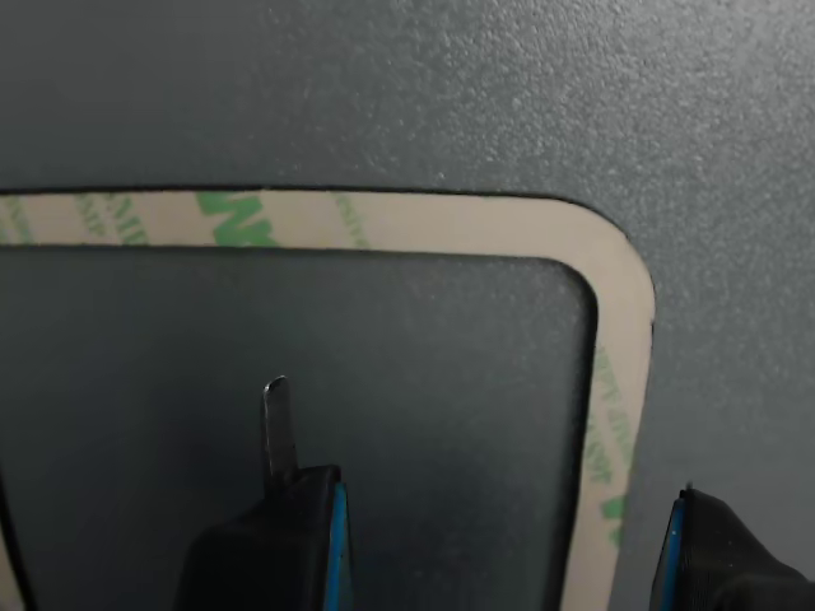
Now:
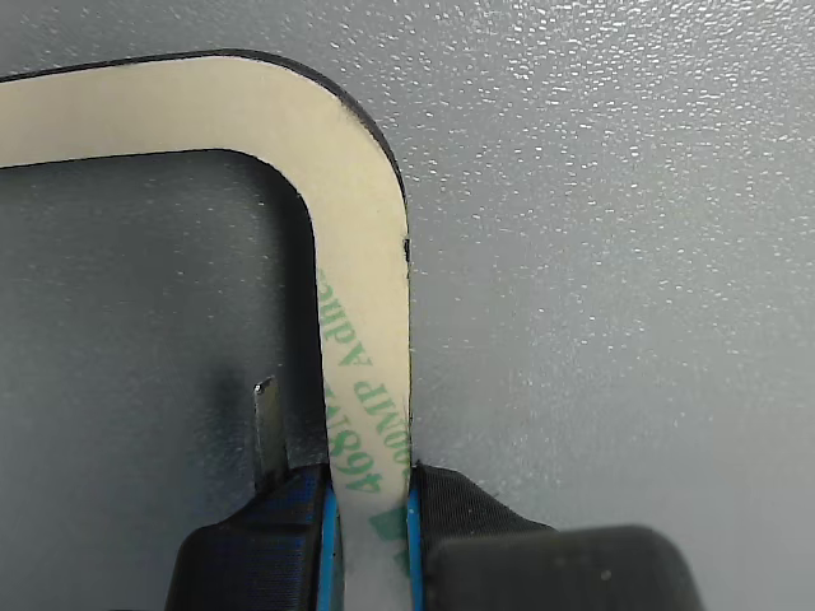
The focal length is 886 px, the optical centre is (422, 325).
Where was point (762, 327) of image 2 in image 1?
out of view
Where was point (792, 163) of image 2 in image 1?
out of view
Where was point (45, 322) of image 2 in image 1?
[323, 354]
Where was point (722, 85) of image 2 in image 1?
out of view
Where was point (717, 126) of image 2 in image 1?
out of view
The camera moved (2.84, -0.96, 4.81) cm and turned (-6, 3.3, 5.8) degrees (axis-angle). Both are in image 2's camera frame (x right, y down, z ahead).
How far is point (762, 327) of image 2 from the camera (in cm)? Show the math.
Same point in image 1: out of view, so can't triangulate
Depth by eye ≈ 13.1 cm
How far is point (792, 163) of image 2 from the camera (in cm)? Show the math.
Same point in image 1: out of view, so can't triangulate
Depth by eye ≈ 11.7 cm
